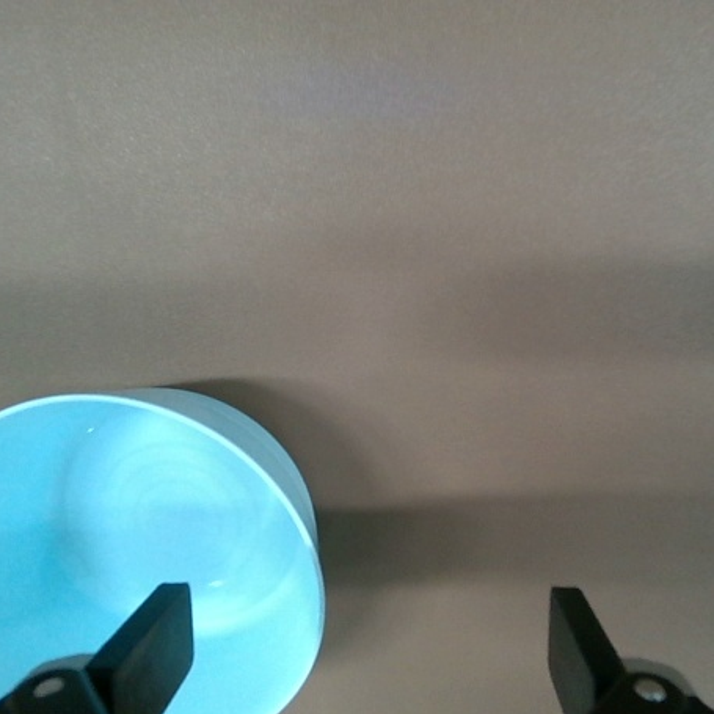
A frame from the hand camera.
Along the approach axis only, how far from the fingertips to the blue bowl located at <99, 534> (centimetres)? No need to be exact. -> 5 cm
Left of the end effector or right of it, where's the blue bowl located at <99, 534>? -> left
